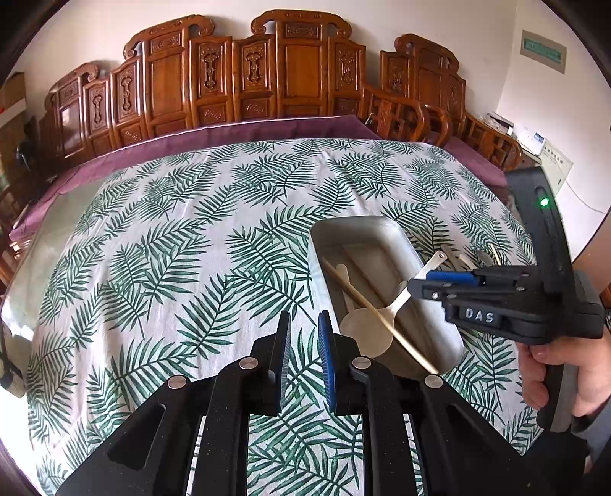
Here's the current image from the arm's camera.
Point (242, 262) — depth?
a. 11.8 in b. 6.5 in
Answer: a. 11.8 in
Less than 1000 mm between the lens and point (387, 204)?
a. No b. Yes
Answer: b. Yes
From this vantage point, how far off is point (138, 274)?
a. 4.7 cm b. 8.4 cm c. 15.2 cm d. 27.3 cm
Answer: d. 27.3 cm
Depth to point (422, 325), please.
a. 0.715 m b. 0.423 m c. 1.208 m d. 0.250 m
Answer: d. 0.250 m
